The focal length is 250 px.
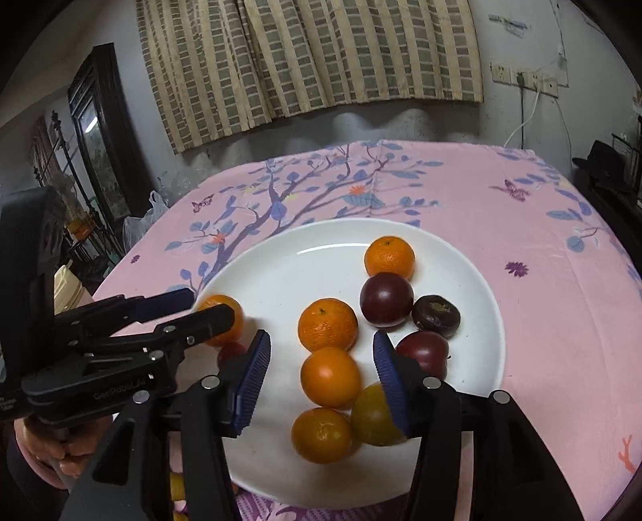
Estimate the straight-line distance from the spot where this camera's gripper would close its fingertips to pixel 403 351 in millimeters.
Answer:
49

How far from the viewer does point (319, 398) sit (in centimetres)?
13.4

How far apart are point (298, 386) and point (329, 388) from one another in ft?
0.147

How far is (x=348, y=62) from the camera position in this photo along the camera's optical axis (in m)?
0.616

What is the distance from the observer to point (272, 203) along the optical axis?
0.401 metres

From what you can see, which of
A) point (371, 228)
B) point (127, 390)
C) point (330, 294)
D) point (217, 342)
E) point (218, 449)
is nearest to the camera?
point (218, 449)

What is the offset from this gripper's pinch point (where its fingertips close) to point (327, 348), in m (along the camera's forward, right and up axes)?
(0.021, 0.002, -0.011)

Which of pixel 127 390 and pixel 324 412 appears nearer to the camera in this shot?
pixel 127 390

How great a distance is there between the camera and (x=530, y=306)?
0.525ft

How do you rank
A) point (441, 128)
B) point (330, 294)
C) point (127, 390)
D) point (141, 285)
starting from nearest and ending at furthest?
point (127, 390) → point (330, 294) → point (141, 285) → point (441, 128)

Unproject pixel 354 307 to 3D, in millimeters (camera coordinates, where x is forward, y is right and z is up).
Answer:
(211, 27, -29)

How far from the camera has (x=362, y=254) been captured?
9.69 inches

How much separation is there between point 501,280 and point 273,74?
89.5cm

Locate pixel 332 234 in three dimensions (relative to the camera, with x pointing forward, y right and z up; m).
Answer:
(0.264, 0.011, 0.041)

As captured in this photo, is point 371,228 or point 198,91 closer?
point 371,228

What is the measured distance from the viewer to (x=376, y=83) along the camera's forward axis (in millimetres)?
669

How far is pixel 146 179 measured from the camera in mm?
1229

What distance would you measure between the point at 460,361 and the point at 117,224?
80.82 inches

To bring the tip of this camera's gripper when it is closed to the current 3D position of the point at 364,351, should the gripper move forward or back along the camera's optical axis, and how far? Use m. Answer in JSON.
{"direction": "forward", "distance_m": 0.050}

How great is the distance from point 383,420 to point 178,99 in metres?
1.392

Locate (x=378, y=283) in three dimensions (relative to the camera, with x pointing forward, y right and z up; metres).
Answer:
(0.175, 0.040, -0.008)

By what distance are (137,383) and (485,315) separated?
0.692ft

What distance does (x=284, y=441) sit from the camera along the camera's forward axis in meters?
0.137

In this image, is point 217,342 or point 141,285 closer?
point 217,342

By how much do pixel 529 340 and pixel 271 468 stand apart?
211 mm

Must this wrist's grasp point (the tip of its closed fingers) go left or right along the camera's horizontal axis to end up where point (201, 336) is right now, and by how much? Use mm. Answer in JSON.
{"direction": "left", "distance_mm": 70}

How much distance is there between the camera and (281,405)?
15.8cm
